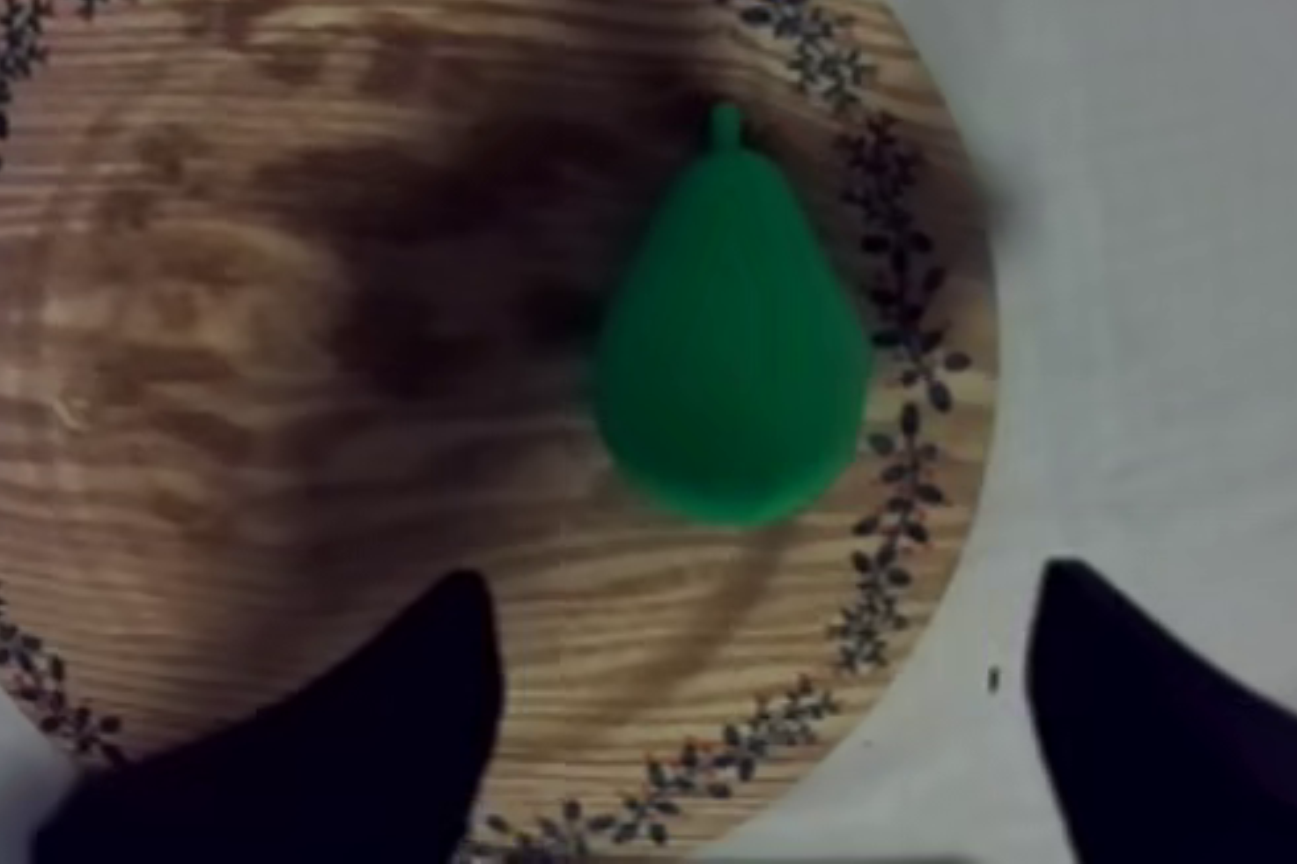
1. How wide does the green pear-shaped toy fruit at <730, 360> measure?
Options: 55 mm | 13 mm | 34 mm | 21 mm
55 mm
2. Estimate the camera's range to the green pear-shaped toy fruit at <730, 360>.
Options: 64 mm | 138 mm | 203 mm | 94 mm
203 mm
